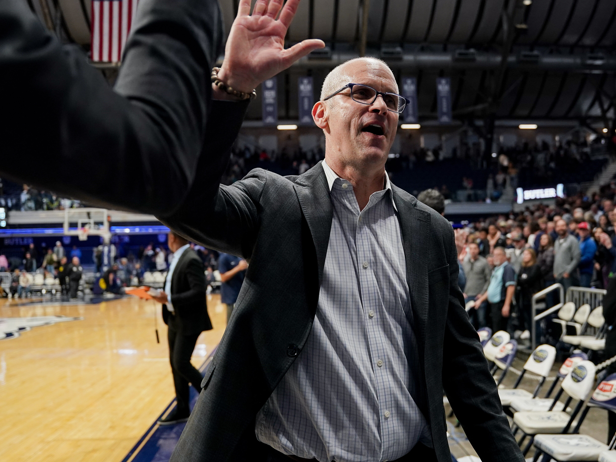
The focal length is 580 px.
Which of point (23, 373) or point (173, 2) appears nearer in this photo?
point (173, 2)

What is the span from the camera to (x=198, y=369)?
307 inches

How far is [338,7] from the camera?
22053 mm

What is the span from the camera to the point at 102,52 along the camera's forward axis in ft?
35.4

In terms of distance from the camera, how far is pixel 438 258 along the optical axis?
178 centimetres

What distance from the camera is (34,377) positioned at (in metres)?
8.13

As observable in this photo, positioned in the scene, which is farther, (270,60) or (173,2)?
(270,60)

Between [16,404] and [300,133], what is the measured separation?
24709 millimetres

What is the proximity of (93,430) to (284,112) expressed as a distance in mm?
24039

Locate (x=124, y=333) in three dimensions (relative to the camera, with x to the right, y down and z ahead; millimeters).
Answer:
(-3765, 2113, 12359)

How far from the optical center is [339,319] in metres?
1.66

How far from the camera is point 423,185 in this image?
26.0 m

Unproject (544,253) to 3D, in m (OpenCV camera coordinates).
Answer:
(3.95, 0.38, 9.43)

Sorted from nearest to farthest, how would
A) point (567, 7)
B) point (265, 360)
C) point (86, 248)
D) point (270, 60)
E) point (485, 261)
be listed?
point (270, 60) → point (265, 360) → point (485, 261) → point (567, 7) → point (86, 248)

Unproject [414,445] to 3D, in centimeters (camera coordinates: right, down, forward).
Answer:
(31, 62, 166)

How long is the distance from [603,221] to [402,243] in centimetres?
1089

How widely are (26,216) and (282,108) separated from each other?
12.2 m

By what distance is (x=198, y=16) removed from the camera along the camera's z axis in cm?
70

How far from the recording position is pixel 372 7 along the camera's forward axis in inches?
883

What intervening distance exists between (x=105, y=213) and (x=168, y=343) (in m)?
16.6

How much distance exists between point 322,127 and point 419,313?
0.75m

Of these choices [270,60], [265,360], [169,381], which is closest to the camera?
[270,60]

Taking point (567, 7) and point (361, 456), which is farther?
point (567, 7)
